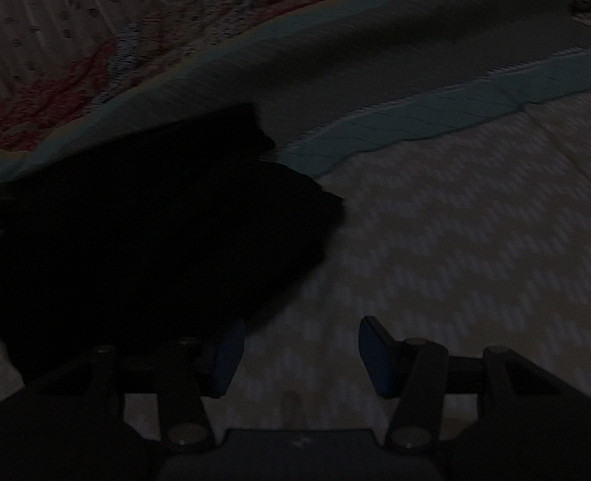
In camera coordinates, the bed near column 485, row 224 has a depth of twenty-three centimetres.
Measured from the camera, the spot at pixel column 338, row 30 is forty-seven centimetres away.
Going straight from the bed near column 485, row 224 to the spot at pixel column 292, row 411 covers seventeen centimetres.
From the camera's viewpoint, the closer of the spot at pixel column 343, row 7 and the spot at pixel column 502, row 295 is the spot at pixel column 502, row 295.
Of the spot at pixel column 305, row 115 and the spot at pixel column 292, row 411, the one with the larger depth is the spot at pixel column 305, row 115.
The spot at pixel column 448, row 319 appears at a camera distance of twenty centimetres.
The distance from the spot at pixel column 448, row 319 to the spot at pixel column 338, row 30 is forty-three centimetres.
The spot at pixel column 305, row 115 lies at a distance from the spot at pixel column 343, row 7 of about twenty-one centimetres.
